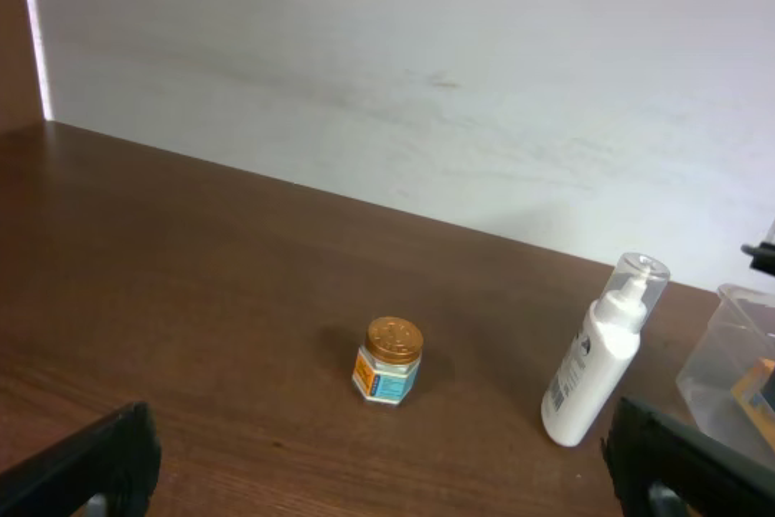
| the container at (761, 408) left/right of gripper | Right |
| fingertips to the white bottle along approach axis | 15.9 centimeters |
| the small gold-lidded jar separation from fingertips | 21.0 centimeters |
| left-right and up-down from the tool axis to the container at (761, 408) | Right: 24.6 centimeters, then down: 14.9 centimeters |
